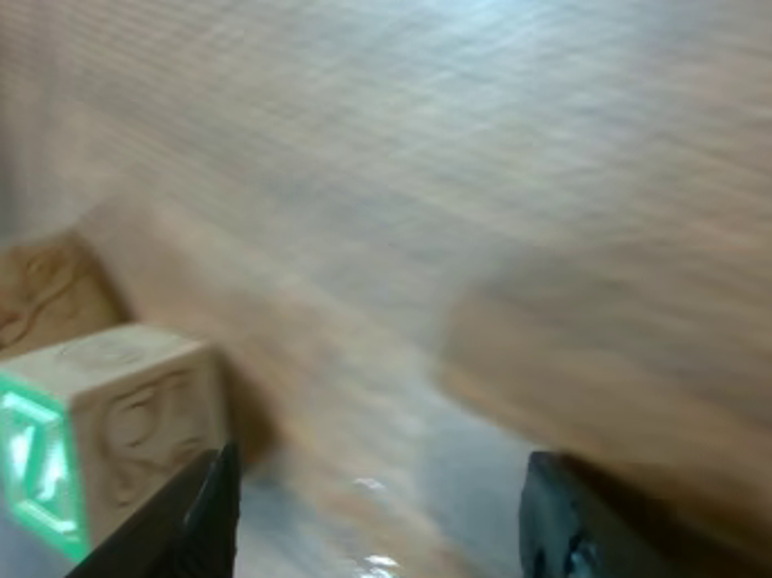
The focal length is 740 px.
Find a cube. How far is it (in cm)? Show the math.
Location: (104, 400)
Edge pixels: (3, 470), (222, 407)
Span in the image = sqrt((222 - 3)**2 + (470 - 407)**2) = 228 px
Real span ~ 3.9 cm
Depth = focal length * real span / span in the image = 740 * 3.9 / 228 = 12.7 cm
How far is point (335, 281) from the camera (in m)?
0.113
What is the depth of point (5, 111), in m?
0.170
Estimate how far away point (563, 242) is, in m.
0.089
